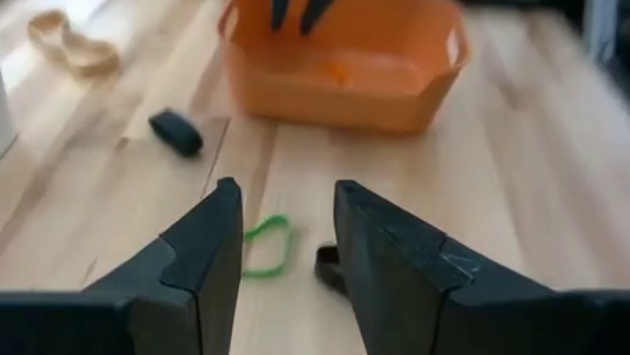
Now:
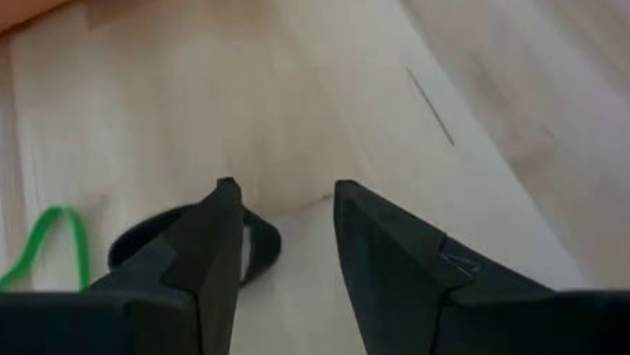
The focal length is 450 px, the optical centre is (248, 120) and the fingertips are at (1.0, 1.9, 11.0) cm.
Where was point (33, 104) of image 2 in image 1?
[282, 164]
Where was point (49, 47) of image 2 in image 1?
[301, 141]
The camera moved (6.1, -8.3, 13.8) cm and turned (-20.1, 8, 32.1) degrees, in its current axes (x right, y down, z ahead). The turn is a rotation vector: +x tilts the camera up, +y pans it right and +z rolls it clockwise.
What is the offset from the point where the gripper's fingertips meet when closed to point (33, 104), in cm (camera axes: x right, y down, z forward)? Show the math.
In image 1: (282, 164)
Lens distortion: small
Without the rotation = (282, 164) rotated by (20.1, -8, -32.1) degrees = (196, 4)
Parallax in x = 196 - 33 = 163 px
Pixels from centre = 196 - 248 = -52 px
Depth = (focal length × move right - pixels from centre × move ahead) / parallax = (450 × 6.1 - (-52) × 13.8) / 163 = (2745 - (-717.6)) / 163 = 3462.6 / 163 = 21.2 cm
Right of the camera = (x - centre x) × depth / focal length = (33 - 248) × 21.2 / 450 = -10.1 cm
Down from the camera = (y - centre y) × depth / focal length = (104 - 120) × 21.2 / 450 = -0.8 cm
Offset = (right, down, depth) - fingertips = (-10.1, -0.8, 21.2) - (1.0, 1.9, 11.0) = (-11.1, -2.7, 10.2) cm
If I closed now, would that point be between the fingertips? no
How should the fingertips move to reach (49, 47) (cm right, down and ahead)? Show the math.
In image 1: (301, 141)
Lens distortion: small
Without the rotation = (301, 141) rotated by (20.1, -8, -32.1) degrees = (200, -28)
Parallax in x = 200 - 49 = 151 px
Pixels from centre = 200 - 248 = -48 px
Depth = (focal length × move right - pixels from centre × move ahead) / parallax = (450 × 6.1 - (-48) × 13.8) / 151 = (2745 - (-662.4)) / 151 = 3407.4 / 151 = 22.6 cm
Right of the camera ≈ -10.1 cm
Down from the camera ≈ -3.7 cm
Offset = (right, down, depth) - fingertips = (-10.1, -3.7, 22.6) - (1.0, 1.9, 11.0) = (-11.1, -5.6, 11.6) cm
If I closed now, would that point be between the fingertips? no
